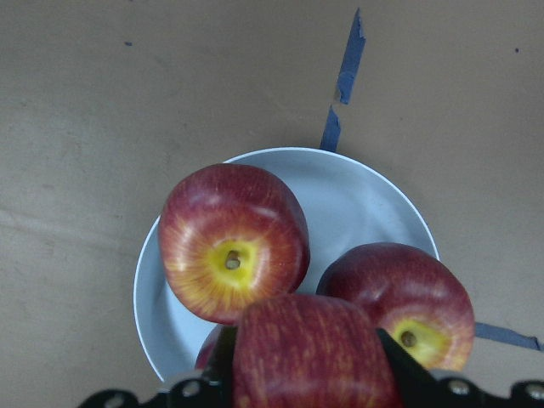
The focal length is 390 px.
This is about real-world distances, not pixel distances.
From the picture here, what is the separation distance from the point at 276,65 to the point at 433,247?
0.456ft

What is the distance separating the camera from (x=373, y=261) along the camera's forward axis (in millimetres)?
195

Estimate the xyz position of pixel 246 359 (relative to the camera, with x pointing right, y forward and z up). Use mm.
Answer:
(-9, 119, -48)

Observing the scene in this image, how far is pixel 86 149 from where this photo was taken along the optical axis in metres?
0.234

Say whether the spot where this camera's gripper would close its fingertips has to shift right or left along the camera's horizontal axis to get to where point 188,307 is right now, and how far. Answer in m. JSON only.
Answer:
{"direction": "left", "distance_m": 0.052}

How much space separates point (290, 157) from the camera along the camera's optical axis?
0.728 ft

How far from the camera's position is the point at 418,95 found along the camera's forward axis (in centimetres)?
23.6

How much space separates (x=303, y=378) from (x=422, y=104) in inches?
7.26

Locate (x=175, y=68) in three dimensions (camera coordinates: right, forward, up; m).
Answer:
(-0.059, 0.229, 0.077)

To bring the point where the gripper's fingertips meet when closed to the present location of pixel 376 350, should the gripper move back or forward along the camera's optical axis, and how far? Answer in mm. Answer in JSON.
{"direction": "back", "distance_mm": 36}

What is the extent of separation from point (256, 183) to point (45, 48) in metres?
0.153

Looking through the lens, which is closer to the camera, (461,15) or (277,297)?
(277,297)

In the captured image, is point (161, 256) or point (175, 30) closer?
point (161, 256)

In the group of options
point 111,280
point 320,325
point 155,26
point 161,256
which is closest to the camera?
point 320,325

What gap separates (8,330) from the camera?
25.1cm

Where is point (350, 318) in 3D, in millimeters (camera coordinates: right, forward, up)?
(25, 132, -39)

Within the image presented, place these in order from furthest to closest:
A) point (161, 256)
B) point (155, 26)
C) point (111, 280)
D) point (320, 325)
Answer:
point (111, 280), point (155, 26), point (161, 256), point (320, 325)

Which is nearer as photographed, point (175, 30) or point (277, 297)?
point (277, 297)

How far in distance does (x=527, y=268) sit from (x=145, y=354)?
10.07 inches

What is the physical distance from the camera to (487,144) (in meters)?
0.242

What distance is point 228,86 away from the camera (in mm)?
231

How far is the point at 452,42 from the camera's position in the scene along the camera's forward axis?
232 millimetres

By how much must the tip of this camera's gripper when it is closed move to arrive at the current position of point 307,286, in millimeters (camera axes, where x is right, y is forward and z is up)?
(8, 88, 6)

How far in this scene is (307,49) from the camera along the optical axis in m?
0.229

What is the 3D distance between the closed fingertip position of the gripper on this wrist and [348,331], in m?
0.040

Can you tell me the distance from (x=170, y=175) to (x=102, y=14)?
98mm

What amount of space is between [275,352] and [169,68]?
0.177 meters
